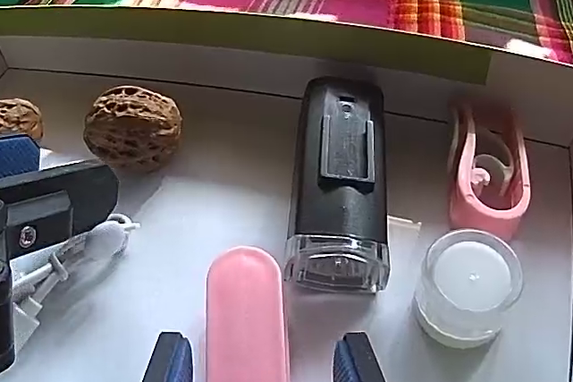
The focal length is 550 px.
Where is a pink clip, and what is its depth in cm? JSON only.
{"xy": [486, 155], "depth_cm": 15.0}
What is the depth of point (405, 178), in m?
0.17
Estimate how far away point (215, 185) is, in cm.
17.5
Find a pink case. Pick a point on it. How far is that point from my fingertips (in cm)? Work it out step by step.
Where the fingertips would meet: at (261, 363), depth ≈ 12.9 cm
Pink case: at (248, 356), depth ≈ 11.6 cm
Ahead = object depth − fingertip depth = 11.6 − 12.9 = -1.3 cm
Right of the fingertips ≈ -0.3 cm
Down from the fingertips ≈ -0.5 cm
Straight-line distance = √(ahead² + right² + down²) = √((-1.3)² + (-0.3)² + (-0.5)²) = 1.4 cm
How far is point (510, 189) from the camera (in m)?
0.14
